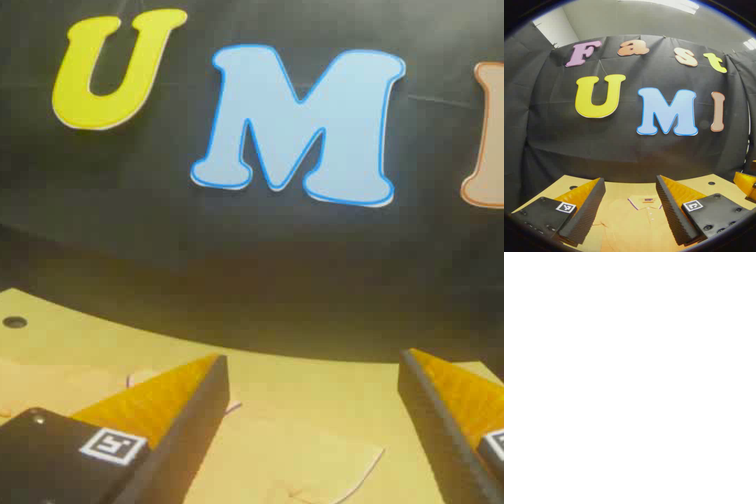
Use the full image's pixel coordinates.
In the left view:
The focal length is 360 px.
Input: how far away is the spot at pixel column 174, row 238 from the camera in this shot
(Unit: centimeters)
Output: 62.4
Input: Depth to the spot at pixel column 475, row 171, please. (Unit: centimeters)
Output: 49.7
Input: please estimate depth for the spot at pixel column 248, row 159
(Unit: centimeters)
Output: 57.0
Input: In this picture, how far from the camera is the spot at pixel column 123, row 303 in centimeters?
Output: 67.9
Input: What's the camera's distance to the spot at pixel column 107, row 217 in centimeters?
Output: 64.1
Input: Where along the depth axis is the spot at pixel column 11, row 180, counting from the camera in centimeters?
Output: 65.7
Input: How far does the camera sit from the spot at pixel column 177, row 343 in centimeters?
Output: 65.8
